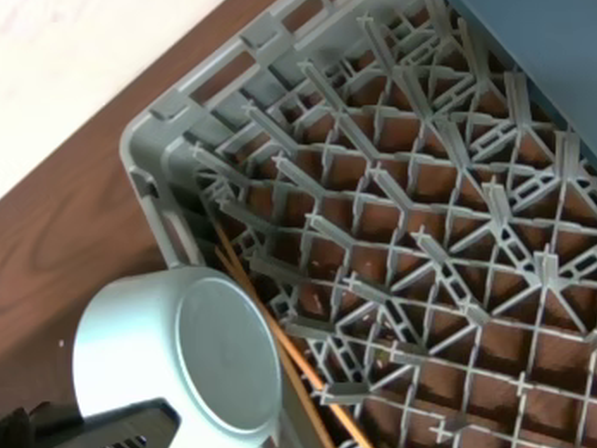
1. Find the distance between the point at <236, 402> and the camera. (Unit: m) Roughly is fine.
~0.28 m
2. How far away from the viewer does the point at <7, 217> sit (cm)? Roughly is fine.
~65 cm
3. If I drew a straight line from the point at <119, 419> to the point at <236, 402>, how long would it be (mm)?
~58 mm
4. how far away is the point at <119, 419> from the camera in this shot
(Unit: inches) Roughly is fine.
~10 in
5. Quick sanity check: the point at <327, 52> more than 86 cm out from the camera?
no
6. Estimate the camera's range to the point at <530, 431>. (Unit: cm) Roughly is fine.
~36 cm
